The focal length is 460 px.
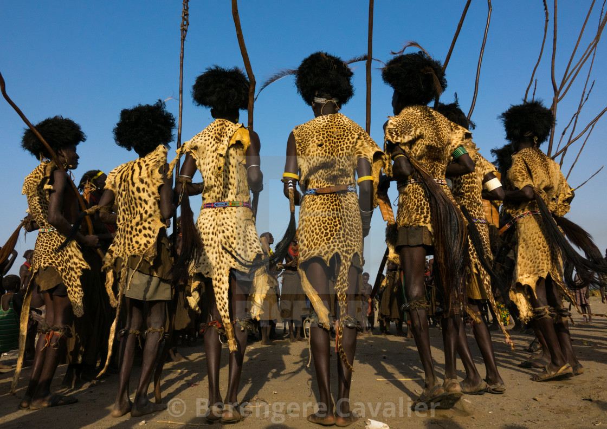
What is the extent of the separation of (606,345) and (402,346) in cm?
306

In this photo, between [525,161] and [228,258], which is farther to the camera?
[525,161]

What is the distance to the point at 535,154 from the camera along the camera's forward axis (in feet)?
17.0

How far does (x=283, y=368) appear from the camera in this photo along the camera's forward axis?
5719 mm

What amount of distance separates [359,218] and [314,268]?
566mm

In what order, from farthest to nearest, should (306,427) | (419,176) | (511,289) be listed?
(511,289) → (419,176) → (306,427)

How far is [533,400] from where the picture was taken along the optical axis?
380cm

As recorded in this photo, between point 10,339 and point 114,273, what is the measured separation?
2.71 metres

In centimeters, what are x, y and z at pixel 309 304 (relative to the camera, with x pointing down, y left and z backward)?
(71, -5, -362)

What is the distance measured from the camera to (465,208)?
4.27 metres

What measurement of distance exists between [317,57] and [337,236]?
1682mm

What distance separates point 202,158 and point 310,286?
1.41m

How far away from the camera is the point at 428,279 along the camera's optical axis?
38.5 feet

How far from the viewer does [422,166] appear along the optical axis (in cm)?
398

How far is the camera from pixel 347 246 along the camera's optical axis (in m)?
3.60

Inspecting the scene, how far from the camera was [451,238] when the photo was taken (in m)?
3.72

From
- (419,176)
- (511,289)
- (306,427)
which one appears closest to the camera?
(306,427)

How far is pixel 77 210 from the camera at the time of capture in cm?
461

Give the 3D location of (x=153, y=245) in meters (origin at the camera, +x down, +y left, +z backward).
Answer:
(0.26, 1.27, -3.86)

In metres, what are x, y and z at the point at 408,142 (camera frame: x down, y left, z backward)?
(-0.64, -0.93, -4.03)

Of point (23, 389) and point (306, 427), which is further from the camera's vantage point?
point (23, 389)

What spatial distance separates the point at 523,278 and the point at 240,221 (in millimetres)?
3095

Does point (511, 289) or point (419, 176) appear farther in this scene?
point (511, 289)
